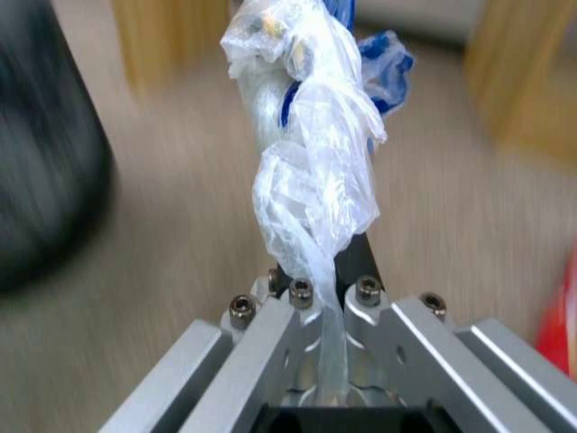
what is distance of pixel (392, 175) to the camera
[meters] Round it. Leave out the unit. 0.25
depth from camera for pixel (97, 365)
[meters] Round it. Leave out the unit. 0.14
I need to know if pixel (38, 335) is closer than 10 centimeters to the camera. no
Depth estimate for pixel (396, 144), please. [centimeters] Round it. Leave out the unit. 27
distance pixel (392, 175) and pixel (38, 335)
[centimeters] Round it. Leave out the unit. 25
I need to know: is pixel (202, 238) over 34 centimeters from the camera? no
